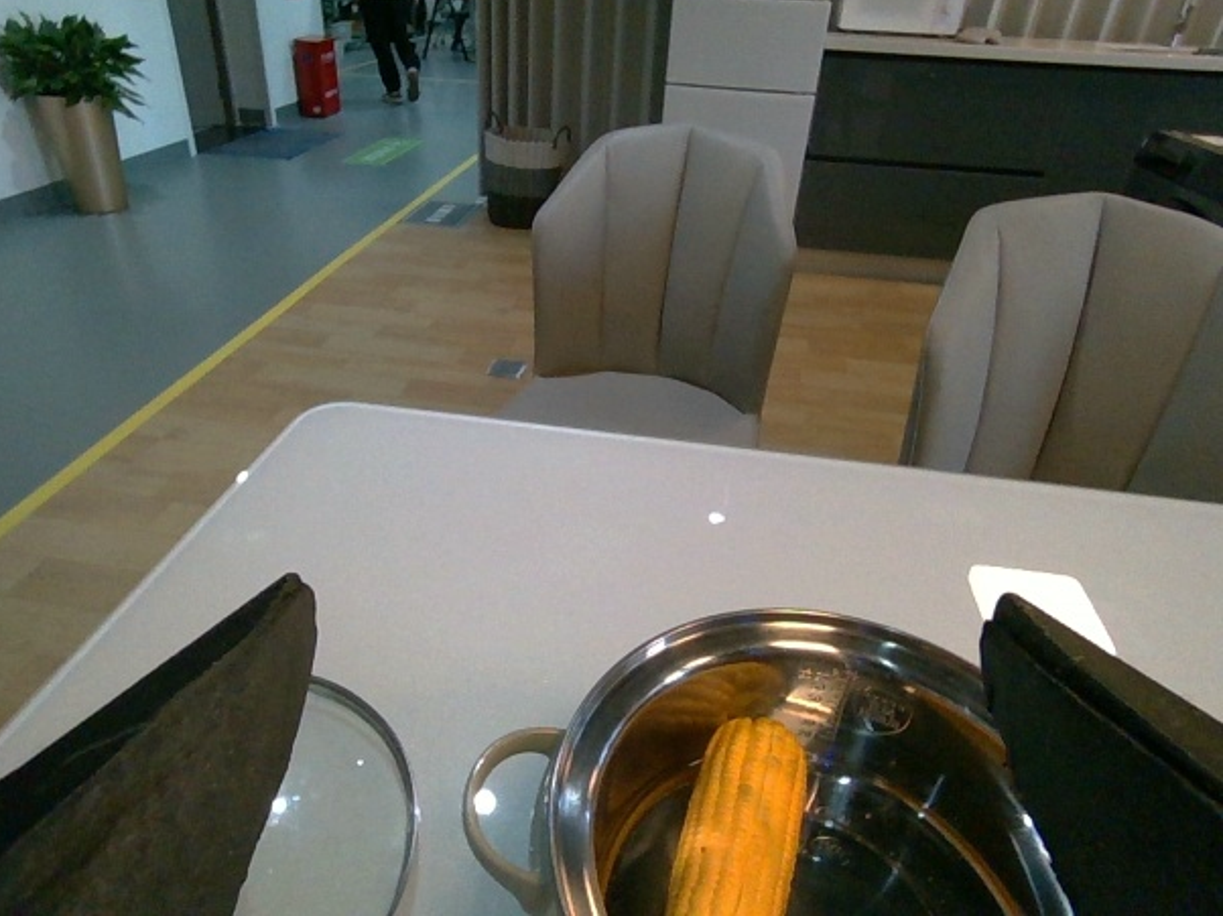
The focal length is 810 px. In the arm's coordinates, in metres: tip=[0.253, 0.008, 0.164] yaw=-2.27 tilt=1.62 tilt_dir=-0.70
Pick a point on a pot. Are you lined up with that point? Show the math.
Pot: at (919, 825)
Spot straight below the gripper: below the picture
Offset right in the picture ≈ 0.166 m
Offset up in the picture ≈ 0.177 m
Picture right, in the arm's axes = (cos(yaw), sin(yaw)) = (cos(-2.27), sin(-2.27)) = (-0.644, -0.765)
Picture up, in the arm's axes = (-sin(yaw), cos(yaw)) = (0.765, -0.644)
Move = offset right * picture right + offset up * picture up = 0.166 * (-0.644, -0.765) + 0.177 * (0.765, -0.644) = (0.029, -0.241) m
Goal = tip + move = (0.253, 0.008) + (0.029, -0.241) = (0.282, -0.233) m
Distance to move = sqrt(0.029^2 + (-0.241)^2) = 0.243 m
Lined up (within 0.02 m)? 0.243 >= 0.02, so no
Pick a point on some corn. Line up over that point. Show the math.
Corn: at (732, 870)
Spot straight below the gripper: below the picture
Offset right in the picture ≈ 0.065 m
Offset up in the picture ≈ 0.136 m
Picture right, in the arm's axes = (cos(yaw), sin(yaw)) = (cos(-2.27), sin(-2.27)) = (-0.644, -0.765)
Picture up, in the arm's axes = (-sin(yaw), cos(yaw)) = (0.765, -0.644)
Move = offset right * picture right + offset up * picture up = 0.065 * (-0.644, -0.765) + 0.136 * (0.765, -0.644) = (0.062, -0.137) m
Goal = tip + move = (0.253, 0.008) + (0.062, -0.137) = (0.315, -0.129) m
Distance to move = sqrt(0.062^2 + (-0.137)^2) = 0.150 m
Lined up to begin with (within 0.02 m)? 0.150 >= 0.02, so no
